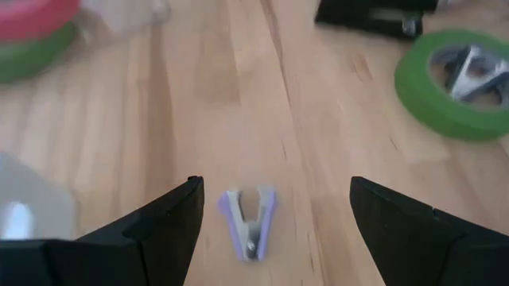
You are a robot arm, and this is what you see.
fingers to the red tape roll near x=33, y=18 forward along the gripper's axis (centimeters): 17.6
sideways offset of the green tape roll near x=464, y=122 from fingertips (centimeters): 16.6 right
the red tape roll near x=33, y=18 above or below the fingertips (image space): above
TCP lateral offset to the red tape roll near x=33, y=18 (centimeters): 22.7 left
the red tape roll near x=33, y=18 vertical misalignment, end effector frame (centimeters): 8.6 up
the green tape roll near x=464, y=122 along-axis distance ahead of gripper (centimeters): 11.5
